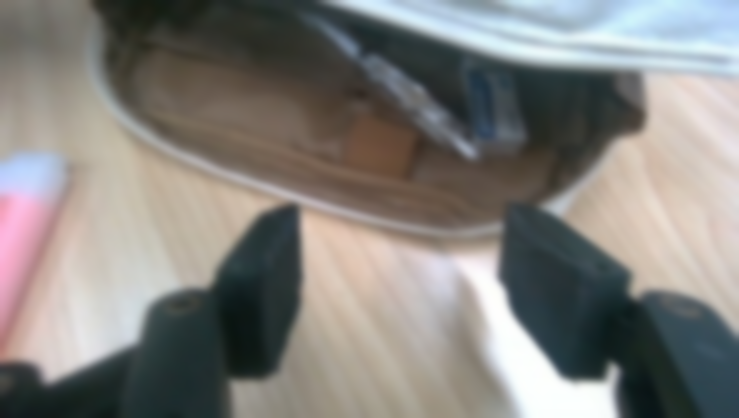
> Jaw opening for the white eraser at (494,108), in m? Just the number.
0.018
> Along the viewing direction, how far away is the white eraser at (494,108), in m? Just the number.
0.137
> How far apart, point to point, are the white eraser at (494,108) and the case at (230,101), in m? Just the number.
0.109
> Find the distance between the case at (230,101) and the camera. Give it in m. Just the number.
0.163
